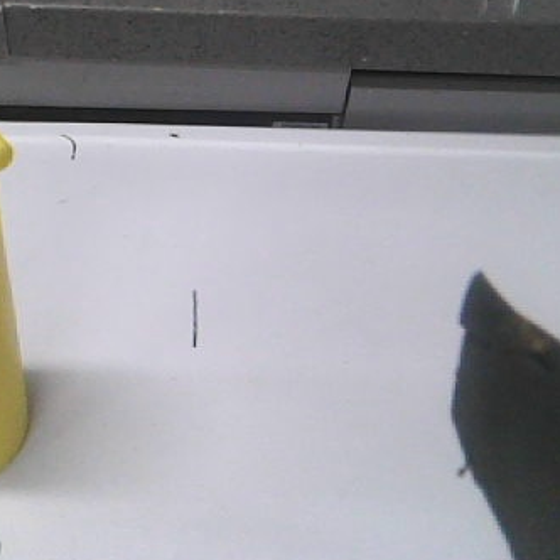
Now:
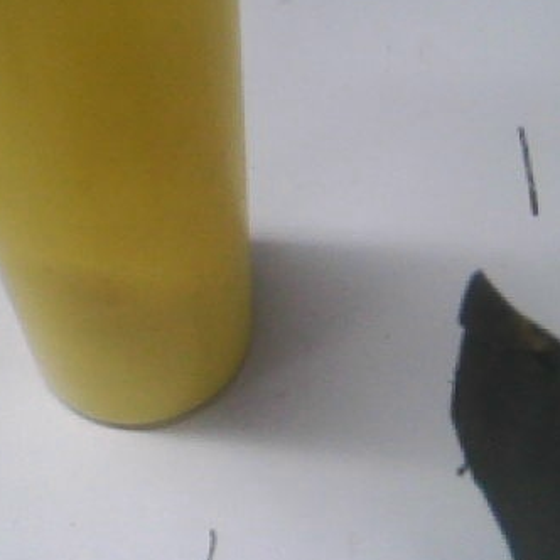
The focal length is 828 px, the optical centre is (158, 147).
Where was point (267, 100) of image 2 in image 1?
[47, 274]
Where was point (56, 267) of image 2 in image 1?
out of view
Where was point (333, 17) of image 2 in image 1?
[93, 214]
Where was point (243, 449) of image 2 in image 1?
[19, 495]
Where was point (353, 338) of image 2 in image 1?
[86, 426]
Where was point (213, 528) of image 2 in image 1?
out of view
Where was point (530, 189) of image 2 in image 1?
[194, 330]
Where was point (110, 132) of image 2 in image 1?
out of view
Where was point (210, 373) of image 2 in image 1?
[0, 453]
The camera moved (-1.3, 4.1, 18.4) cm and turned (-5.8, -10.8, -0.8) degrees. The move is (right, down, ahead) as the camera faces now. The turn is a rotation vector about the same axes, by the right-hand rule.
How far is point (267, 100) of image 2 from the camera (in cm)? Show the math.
Same point in image 1: (47, 274)
Lens distortion: small
With the camera's turn undone = (47, 274) rotated by (5.8, 10.8, 0.8) degrees = (203, 188)
Shift in y = 188 - 100 = 88 px
Pixels from centre = 188 - 147 = 41 px
Depth = (focal length * move down - pixels from centre * move ahead) / shift = (828 * 4.1 - 41 * 18.4) / 88 = (3394.8 - 754.4) / 88 = 2640.4 / 88 = 30.0 cm
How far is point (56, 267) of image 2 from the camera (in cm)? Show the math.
Same point in image 1: out of view, so can't triangulate
Estimated depth ≈ 16.8 cm
